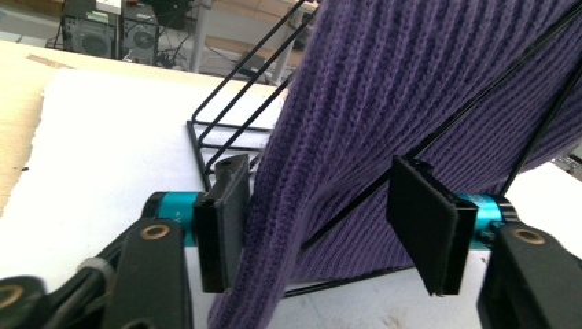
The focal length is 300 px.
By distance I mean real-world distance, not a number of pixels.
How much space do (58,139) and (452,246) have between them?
8.77 inches

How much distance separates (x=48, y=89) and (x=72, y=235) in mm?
144

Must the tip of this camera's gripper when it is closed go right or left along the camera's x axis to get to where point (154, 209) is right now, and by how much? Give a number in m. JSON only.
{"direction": "left", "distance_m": 0.045}

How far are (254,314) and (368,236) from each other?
0.235 ft

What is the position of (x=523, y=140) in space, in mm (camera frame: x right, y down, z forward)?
(121, -12, 154)

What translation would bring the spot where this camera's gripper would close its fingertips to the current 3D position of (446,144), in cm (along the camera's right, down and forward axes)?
(5.8, -1.6, 1.5)

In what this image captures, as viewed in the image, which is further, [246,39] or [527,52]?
[246,39]

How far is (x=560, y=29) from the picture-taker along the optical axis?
0.096 meters

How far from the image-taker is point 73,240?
14.1cm

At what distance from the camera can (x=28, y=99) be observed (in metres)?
0.225

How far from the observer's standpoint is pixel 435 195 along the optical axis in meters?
0.075

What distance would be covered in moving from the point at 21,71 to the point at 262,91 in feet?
0.756

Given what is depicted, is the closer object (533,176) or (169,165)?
(169,165)

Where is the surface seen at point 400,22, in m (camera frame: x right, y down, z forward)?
(0.033, -0.043, 0.090)

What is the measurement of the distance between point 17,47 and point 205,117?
0.196m

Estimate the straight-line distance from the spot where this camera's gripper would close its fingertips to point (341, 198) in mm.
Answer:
19

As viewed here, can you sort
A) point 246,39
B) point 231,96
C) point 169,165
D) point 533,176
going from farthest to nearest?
point 246,39, point 533,176, point 231,96, point 169,165

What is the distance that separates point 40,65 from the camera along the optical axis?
27.0 centimetres

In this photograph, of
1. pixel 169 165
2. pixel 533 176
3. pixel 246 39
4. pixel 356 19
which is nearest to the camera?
pixel 356 19

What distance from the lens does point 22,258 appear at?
12.7 centimetres

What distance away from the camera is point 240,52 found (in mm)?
2506

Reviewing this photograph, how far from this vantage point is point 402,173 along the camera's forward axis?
92 millimetres

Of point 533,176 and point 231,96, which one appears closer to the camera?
point 231,96

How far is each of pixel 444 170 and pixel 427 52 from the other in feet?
0.211

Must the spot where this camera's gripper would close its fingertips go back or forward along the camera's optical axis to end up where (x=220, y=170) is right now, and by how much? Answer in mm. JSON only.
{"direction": "back", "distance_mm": 23}

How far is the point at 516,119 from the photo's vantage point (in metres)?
0.139

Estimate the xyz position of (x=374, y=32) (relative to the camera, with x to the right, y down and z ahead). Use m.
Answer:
(0.025, -0.040, 0.090)
